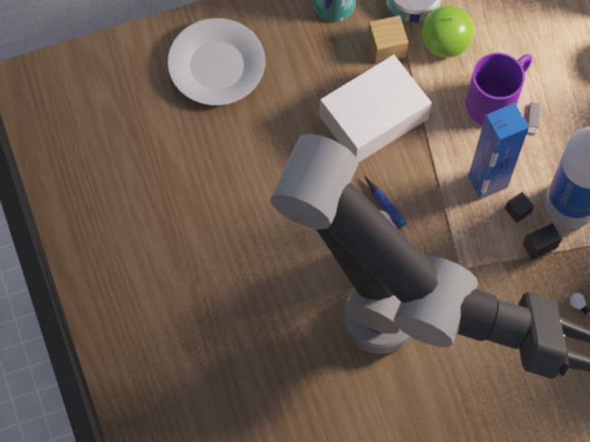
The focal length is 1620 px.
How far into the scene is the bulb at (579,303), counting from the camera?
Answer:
7.5 ft
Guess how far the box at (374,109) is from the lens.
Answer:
7.7 ft
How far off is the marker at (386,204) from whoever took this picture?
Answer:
7.7 ft
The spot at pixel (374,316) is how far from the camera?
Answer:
7.1 ft
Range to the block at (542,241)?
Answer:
7.5 ft
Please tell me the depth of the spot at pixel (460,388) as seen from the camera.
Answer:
7.4 ft
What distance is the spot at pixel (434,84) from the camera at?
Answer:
8.0 ft
